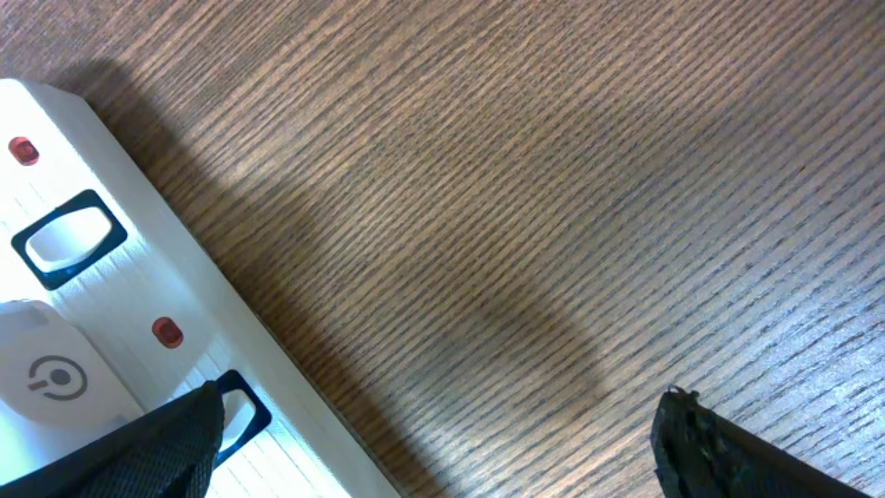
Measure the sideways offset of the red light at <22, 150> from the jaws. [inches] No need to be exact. For the red light at <22, 150>: 4 inches to the left.
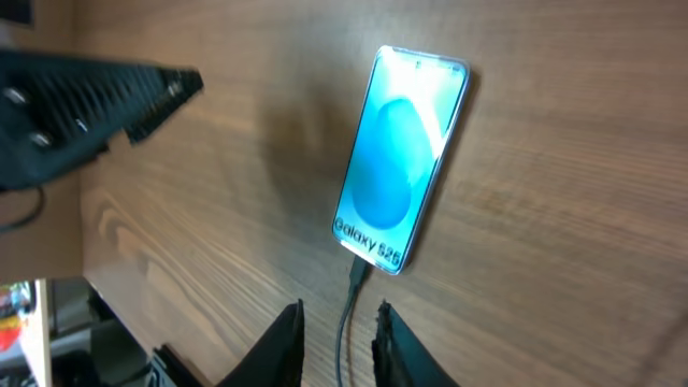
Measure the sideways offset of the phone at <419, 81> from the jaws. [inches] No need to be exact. For the phone at <419, 81>: 2 inches to the right.
